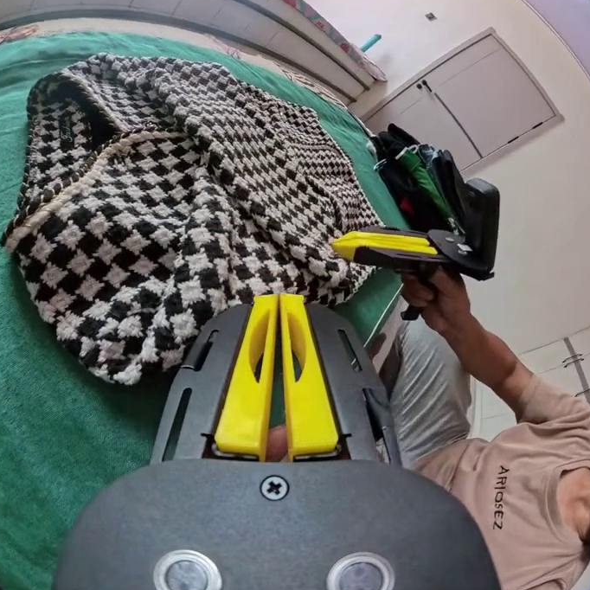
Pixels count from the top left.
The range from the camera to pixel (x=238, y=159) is 28 centimeters.
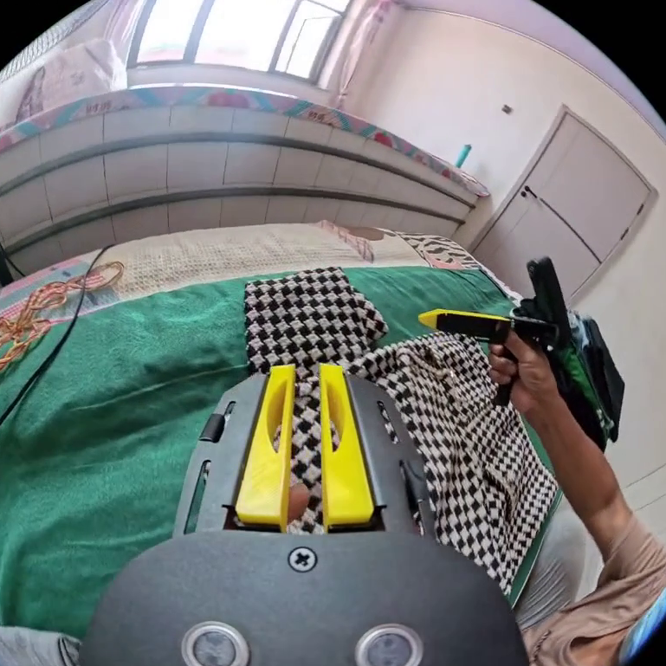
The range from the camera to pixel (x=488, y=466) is 35 centimeters.
